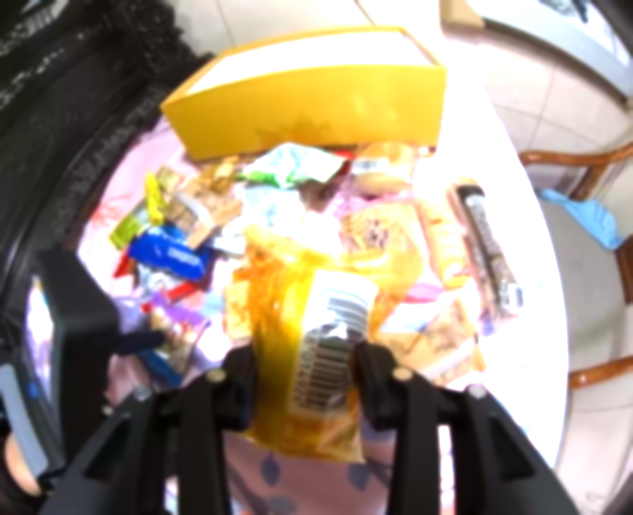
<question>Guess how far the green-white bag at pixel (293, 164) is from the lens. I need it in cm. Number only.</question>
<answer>22.2</answer>
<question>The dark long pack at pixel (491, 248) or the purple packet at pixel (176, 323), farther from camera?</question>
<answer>purple packet</answer>
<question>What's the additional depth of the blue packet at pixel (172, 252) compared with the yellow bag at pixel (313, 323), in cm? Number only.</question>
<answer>13.3</answer>
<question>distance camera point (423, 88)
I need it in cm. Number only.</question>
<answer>19.0</answer>
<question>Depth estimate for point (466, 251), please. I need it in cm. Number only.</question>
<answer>19.3</answer>
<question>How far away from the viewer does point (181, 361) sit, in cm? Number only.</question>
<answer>18.9</answer>
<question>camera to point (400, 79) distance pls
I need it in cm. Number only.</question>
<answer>18.6</answer>
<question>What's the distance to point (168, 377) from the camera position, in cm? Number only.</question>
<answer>18.6</answer>
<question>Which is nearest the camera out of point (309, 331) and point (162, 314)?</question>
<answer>point (309, 331)</answer>
